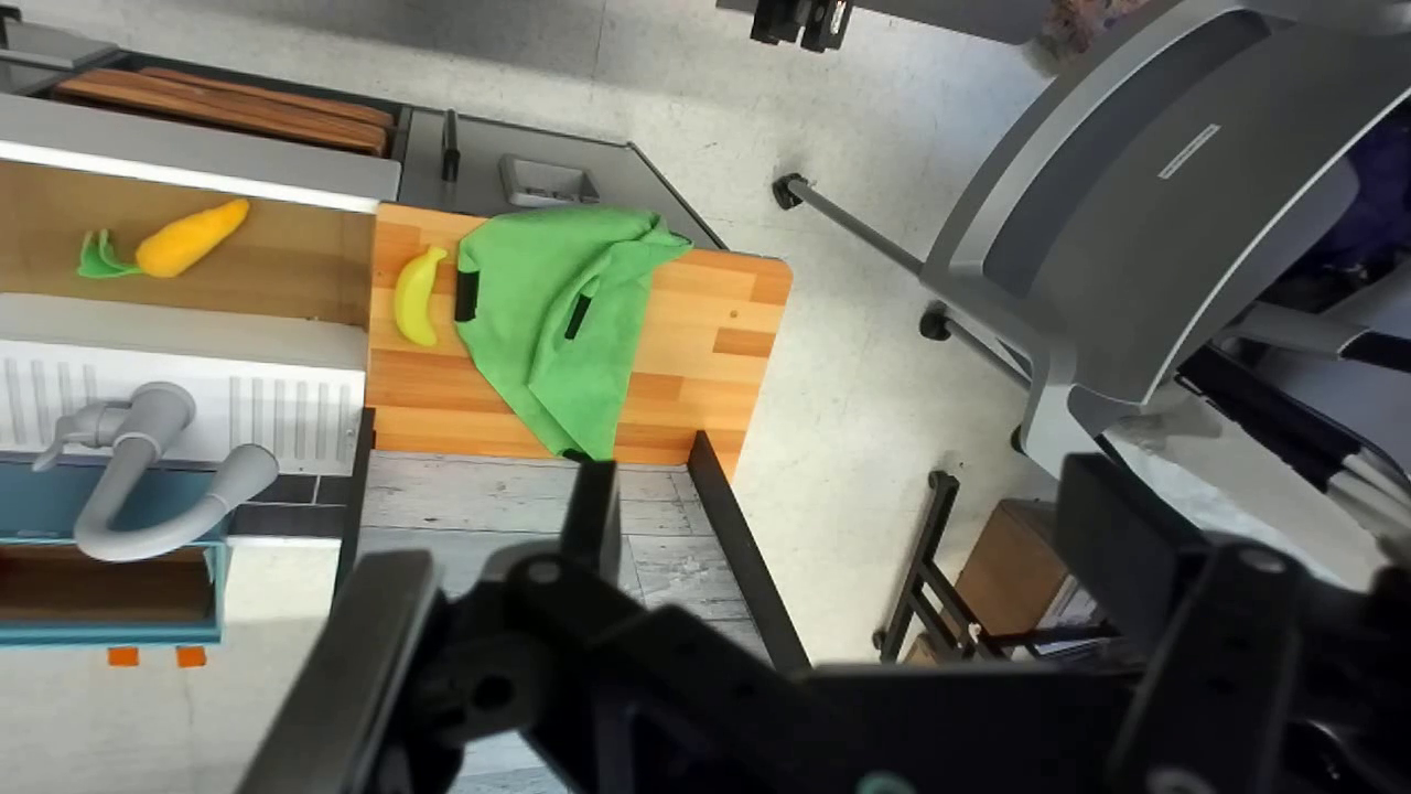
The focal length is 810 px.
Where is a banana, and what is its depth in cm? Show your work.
Position in the image: (418, 298)
Opposite edges: (412, 342), (422, 253)
Span in pixels = √((422 − 412)² + (342 − 253)²) = 90 px
Actual span ≈ 7.9 cm
Distance = focal length × actual span / span in pixels = 810 × 7.9 / 90 = 71.1 cm
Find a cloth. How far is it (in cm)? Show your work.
Position in the image: (562, 308)
Opposite edges: (512, 410), (590, 205)
Span in pixels = √((590 − 512)² + (410 − 205)²) = 219 px
Actual span ≈ 20.5 cm
Distance = focal length × actual span / span in pixels = 810 × 20.5 / 219 = 75.8 cm
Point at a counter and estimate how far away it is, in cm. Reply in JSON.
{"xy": [706, 375], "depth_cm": 79.9}
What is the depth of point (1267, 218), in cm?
68.7
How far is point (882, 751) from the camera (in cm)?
7.5
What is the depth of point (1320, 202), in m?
0.951
